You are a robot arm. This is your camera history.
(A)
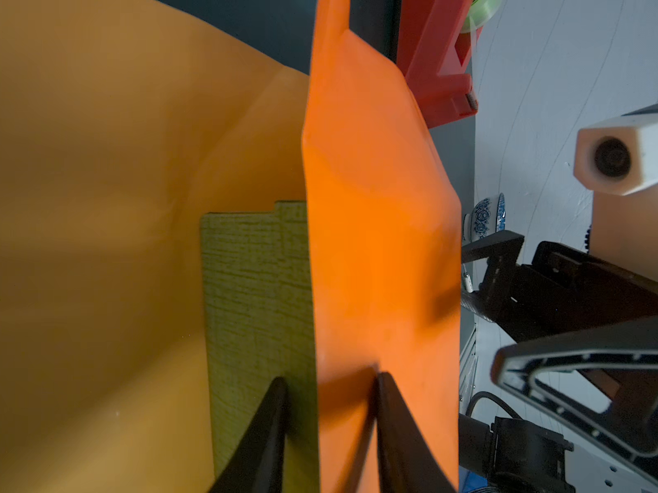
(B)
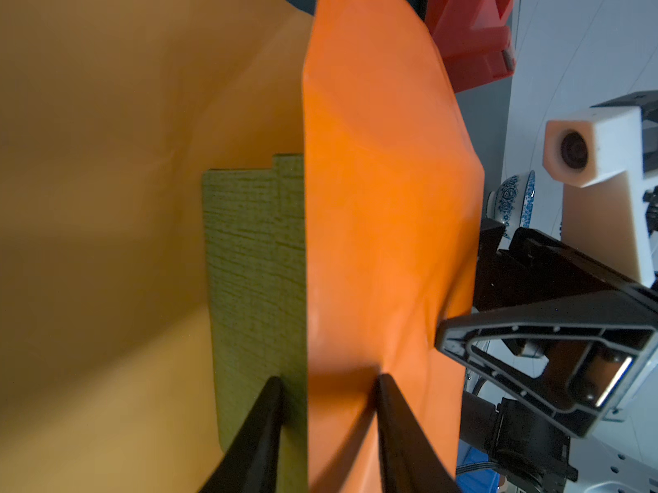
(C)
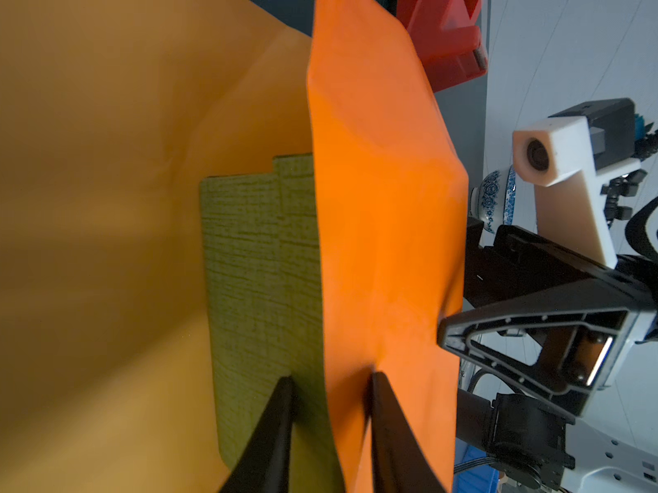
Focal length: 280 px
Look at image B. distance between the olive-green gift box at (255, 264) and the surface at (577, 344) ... 0.15 m
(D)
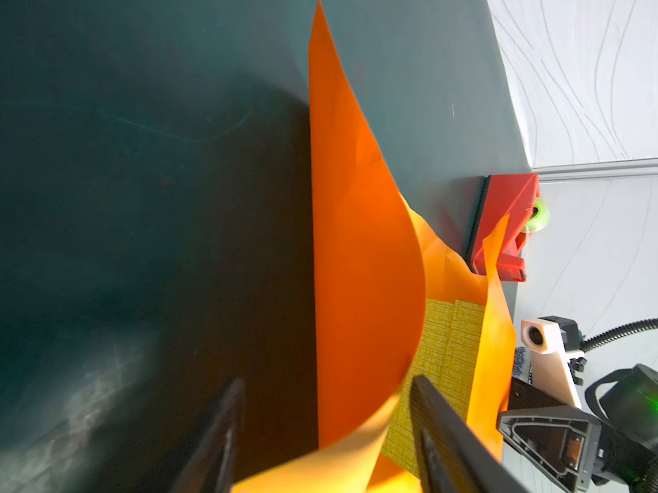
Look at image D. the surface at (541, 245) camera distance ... 0.73 m
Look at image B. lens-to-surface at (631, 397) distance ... 0.13 m
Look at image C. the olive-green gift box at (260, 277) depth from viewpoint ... 0.09 m
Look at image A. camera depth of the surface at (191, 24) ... 0.11 m
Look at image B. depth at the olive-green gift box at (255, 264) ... 0.09 m
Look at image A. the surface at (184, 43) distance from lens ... 0.10 m
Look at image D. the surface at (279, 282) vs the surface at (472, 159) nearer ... the surface at (279, 282)
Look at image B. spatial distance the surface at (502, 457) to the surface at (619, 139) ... 0.36 m
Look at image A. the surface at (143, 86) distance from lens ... 0.09 m
